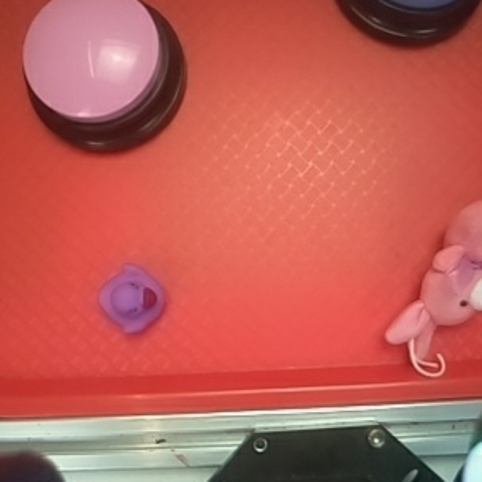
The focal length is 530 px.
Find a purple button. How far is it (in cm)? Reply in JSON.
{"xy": [91, 48], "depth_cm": 27.2}
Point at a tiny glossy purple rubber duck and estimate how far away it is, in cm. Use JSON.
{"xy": [133, 305], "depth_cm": 28.7}
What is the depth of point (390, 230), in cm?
30.1
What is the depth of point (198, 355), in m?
0.295
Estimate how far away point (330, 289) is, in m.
0.299
